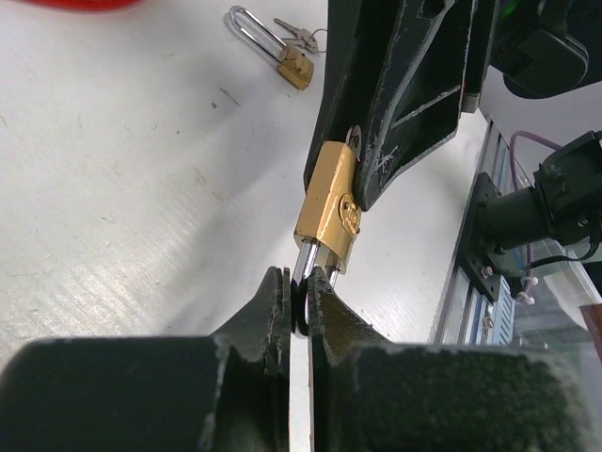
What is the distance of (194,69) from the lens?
0.722ft

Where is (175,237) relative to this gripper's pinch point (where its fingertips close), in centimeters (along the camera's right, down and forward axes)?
(-6.0, -1.4, 2.7)

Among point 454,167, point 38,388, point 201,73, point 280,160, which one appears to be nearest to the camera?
point 38,388

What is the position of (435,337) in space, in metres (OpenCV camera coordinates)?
(0.110, 0.088, 0.301)

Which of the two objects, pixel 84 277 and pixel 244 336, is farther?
pixel 84 277

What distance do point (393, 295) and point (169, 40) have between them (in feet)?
0.74

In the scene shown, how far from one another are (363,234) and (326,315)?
192 mm

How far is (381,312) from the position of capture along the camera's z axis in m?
0.26

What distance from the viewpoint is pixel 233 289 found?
18.8 cm

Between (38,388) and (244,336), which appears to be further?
(244,336)

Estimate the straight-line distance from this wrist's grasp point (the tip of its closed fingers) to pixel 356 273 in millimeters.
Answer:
115

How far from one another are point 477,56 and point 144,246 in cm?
17.9

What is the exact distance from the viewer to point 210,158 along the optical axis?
0.21 meters

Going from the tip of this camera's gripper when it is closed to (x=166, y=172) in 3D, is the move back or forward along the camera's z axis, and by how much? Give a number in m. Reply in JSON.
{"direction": "forward", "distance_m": 0.035}

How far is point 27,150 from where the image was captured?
0.479ft

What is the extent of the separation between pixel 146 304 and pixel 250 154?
0.365ft

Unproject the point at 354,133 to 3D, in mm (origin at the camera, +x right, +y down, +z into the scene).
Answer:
(21, -38, 147)

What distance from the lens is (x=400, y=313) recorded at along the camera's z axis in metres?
0.28

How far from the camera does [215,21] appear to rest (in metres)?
0.25

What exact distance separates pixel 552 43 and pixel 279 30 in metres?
0.19

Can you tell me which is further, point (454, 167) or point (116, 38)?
point (454, 167)

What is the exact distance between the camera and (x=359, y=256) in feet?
0.87

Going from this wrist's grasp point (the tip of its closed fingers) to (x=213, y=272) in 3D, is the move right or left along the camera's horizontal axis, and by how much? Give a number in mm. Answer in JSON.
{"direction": "left", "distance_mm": 44}

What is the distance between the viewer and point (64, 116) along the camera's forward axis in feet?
0.53

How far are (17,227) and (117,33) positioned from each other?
11.7 centimetres

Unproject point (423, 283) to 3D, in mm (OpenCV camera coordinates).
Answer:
(104, 46, 313)

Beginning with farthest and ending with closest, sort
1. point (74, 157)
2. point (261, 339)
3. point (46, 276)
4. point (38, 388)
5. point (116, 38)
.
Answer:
1. point (116, 38)
2. point (74, 157)
3. point (46, 276)
4. point (261, 339)
5. point (38, 388)
